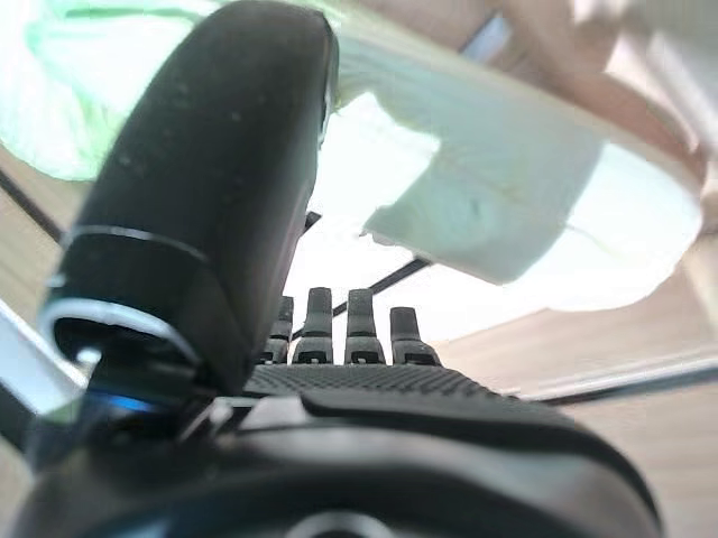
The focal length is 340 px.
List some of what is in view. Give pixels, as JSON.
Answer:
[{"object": "pale green cabbage", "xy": [505, 189]}]

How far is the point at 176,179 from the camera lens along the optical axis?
5.4cm

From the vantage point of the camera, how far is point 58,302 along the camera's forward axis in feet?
0.150

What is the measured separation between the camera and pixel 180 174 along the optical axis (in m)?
0.055

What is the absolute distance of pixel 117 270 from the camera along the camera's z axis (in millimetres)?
47

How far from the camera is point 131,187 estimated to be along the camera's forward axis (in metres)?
0.053
